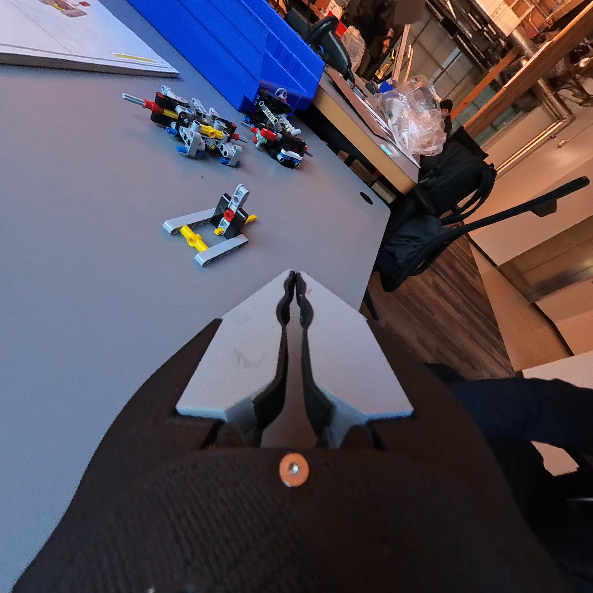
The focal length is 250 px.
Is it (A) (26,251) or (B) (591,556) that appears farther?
(B) (591,556)

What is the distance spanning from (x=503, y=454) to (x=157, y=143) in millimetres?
499

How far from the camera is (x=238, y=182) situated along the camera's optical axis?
271 millimetres

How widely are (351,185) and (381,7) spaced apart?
3.194 m

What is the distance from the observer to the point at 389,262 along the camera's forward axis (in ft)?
3.456

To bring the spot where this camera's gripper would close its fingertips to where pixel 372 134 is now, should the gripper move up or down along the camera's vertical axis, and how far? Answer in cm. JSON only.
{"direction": "up", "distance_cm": 34.0}

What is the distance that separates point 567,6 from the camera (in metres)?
3.938

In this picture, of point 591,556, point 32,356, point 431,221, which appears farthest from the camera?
point 431,221

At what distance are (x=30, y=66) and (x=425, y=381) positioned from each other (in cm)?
33.7

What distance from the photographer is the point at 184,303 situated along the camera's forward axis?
159 mm

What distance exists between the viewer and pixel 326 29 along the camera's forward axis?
2.189 feet

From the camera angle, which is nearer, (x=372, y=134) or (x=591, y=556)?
(x=591, y=556)

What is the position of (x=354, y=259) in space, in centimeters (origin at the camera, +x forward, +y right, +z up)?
(33.0, 7.6, 4.9)

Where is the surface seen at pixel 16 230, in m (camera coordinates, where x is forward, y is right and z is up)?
(0.128, -0.144, 0.034)

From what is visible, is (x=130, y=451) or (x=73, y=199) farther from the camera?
(x=73, y=199)

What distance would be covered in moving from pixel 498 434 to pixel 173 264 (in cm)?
39.6

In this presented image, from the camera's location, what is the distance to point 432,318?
2.155m

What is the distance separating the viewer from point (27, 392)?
0.100 metres

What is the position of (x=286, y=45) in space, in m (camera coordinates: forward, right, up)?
(0.462, -0.019, 0.466)

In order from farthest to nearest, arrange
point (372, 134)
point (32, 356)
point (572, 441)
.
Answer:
point (372, 134) > point (572, 441) > point (32, 356)

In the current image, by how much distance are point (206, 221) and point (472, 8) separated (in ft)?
26.937

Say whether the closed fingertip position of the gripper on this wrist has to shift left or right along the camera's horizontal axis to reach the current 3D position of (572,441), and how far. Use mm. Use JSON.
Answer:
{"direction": "right", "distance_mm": 307}

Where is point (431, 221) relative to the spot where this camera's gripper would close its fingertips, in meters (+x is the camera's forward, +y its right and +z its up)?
(0.838, 0.536, 0.284)

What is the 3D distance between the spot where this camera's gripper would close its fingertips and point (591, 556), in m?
0.352

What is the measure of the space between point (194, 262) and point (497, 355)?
3.314 metres

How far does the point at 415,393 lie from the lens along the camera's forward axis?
6.9 cm

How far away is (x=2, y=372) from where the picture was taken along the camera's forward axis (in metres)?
0.099
